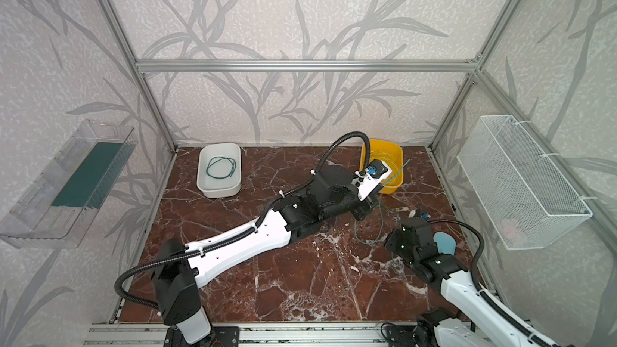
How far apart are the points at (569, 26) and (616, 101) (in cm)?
23.2
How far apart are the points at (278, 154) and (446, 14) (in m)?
0.77
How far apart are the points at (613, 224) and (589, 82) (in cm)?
32.1
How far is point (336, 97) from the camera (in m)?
1.10
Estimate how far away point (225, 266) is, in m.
0.47
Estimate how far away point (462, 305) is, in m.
0.54
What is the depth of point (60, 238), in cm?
54.2
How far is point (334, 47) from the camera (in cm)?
94.0
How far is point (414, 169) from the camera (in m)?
1.16
